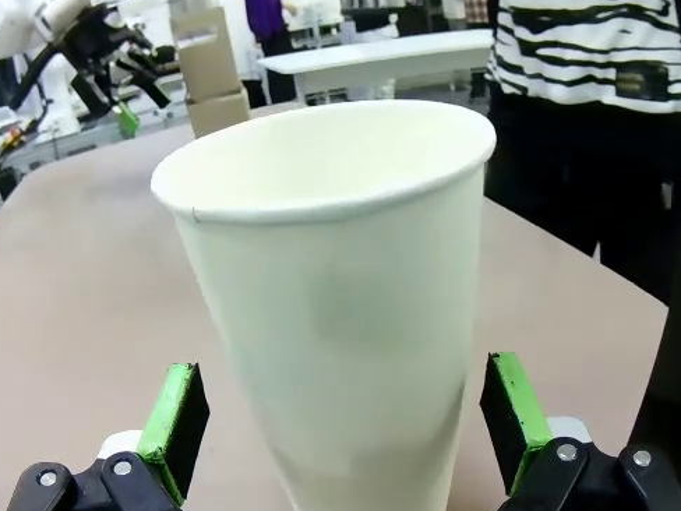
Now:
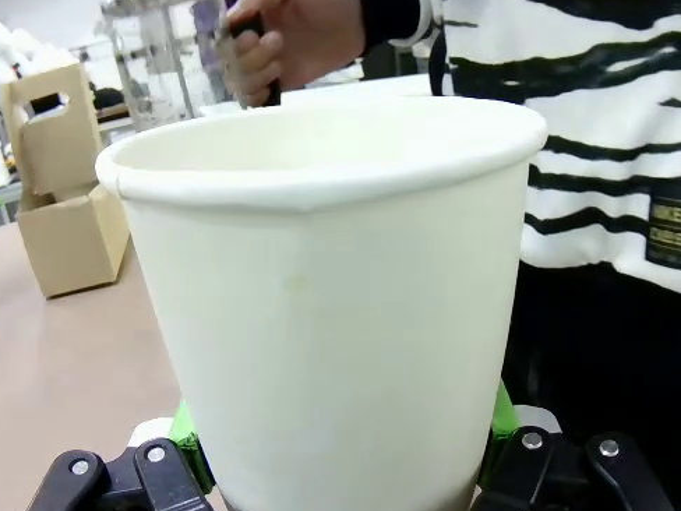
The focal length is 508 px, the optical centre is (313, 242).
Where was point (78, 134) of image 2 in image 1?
[221, 56]
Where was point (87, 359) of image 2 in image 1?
hidden
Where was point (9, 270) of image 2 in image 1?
[154, 160]
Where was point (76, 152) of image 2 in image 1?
[219, 69]
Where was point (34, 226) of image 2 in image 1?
[201, 113]
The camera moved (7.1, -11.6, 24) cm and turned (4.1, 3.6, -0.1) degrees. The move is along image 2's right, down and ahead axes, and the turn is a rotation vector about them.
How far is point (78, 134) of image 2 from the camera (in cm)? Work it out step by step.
Match in image 1: (221, 56)
Lens distortion: too large to triangulate
Depth ≈ 50.9 cm
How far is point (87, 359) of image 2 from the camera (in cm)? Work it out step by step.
Match in image 1: hidden, so can't triangulate
Depth ≈ 36.6 cm
